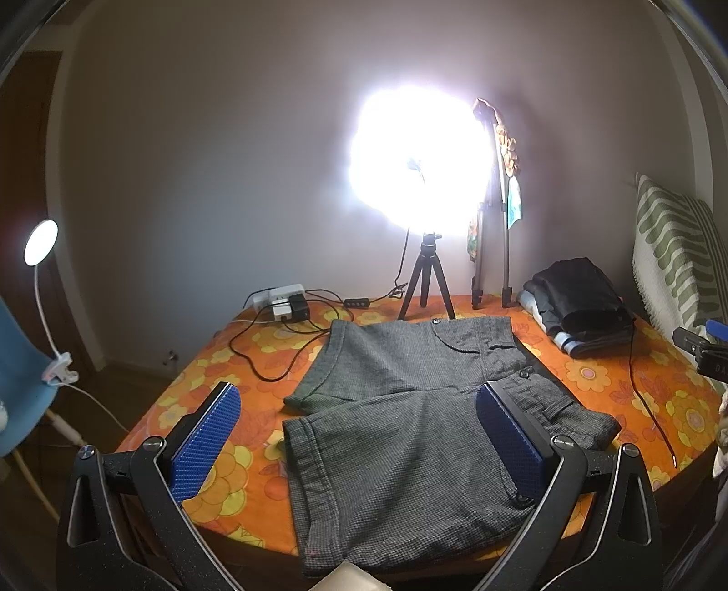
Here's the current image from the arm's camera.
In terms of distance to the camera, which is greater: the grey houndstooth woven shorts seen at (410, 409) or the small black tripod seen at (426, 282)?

small black tripod

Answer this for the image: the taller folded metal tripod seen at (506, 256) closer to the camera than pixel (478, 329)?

no

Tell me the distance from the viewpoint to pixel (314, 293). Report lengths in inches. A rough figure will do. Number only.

30

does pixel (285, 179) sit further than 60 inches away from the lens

no

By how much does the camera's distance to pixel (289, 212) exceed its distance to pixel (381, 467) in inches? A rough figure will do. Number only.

17

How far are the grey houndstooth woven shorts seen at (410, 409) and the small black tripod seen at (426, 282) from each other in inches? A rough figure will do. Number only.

14

